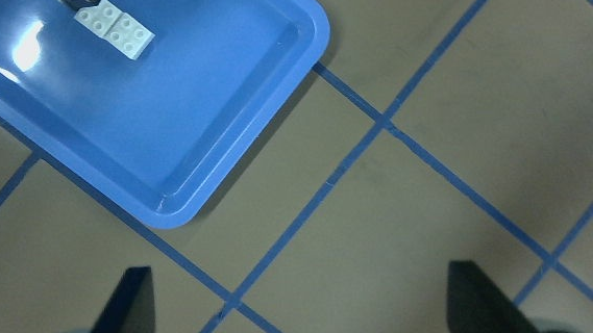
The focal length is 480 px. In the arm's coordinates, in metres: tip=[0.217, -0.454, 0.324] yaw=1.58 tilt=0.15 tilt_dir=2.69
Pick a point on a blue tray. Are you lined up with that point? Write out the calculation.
Blue tray: at (153, 128)
Where the gripper would land: (253, 165)
Error right in the image: about -0.099 m
Error up in the image: about 0.040 m
Image right, in the arm's axes = (cos(yaw), sin(yaw)) = (cos(1.58), sin(1.58)) = (-0.009, 1.000)
Image up, in the arm's axes = (-sin(yaw), cos(yaw)) = (-1.000, -0.009)
Move = error right * image right + error up * image up = -0.099 * (-0.009, 1.000) + 0.040 * (-1.000, -0.009) = (-0.039, -0.099) m
Goal = tip + move = (0.217, -0.454) + (-0.039, -0.099) = (0.178, -0.553) m
Distance to move = sqrt((-0.039)^2 + (-0.099)^2) = 0.106 m
Lined up (within 0.02 m)? 0.106 >= 0.02, so no
